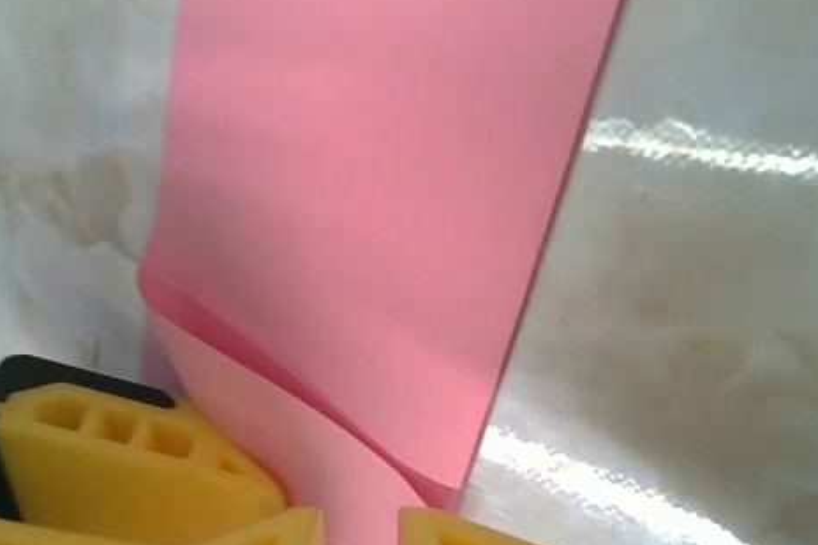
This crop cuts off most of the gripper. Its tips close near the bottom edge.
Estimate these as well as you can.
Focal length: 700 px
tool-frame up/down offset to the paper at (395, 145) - 0.041 m up
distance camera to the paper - 0.119 m
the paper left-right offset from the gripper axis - 0.006 m right
